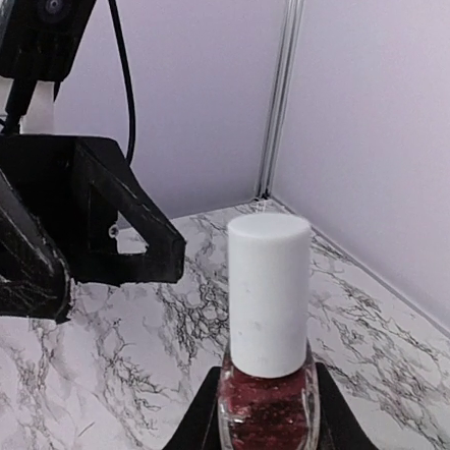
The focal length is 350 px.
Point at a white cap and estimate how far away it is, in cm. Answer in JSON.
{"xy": [267, 241], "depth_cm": 5.9}
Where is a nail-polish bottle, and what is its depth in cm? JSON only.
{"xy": [269, 406], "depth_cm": 6.2}
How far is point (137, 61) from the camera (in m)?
0.641
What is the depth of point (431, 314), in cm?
61.0
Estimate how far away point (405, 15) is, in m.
0.574
